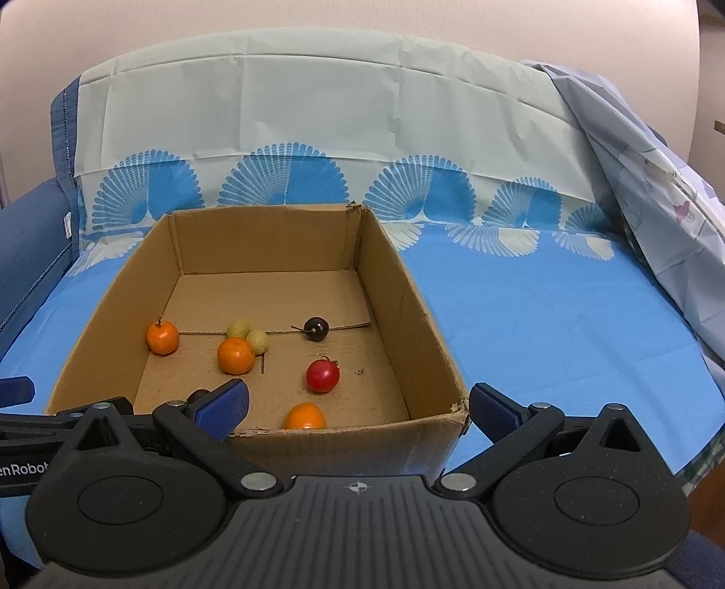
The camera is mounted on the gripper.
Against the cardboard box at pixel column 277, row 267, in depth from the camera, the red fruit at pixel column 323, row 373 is closer.
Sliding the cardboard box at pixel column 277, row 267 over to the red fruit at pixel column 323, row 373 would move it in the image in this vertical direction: down.
